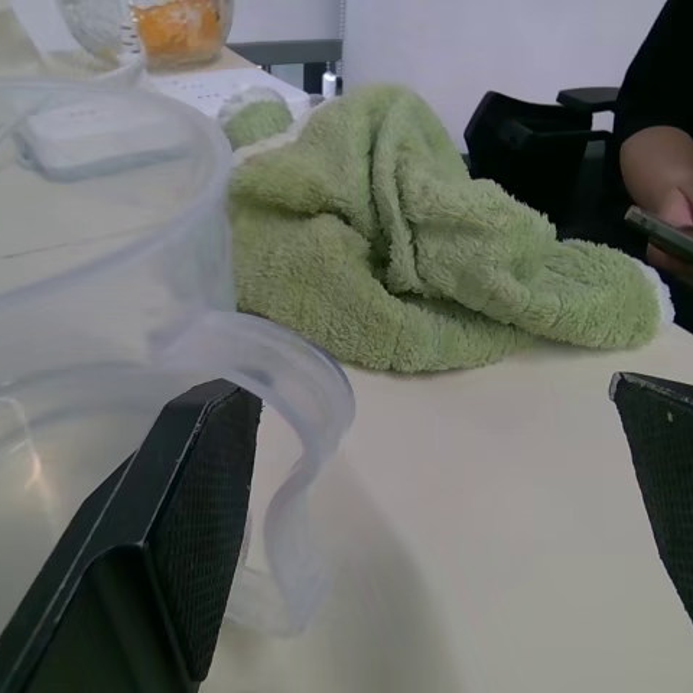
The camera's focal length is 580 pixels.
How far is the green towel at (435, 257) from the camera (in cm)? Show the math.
Real span ~ 8.1 cm
Edges: (356, 364), (493, 182)
Span in pixels = sqrt((493 - 356)**2 + (364 - 182)**2) = 228 px
Depth = focal length * real span / span in pixels = 580 * 8.1 / 228 = 20.6 cm
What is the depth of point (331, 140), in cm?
23.4
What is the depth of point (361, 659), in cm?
12.8
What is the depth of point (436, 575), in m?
0.147
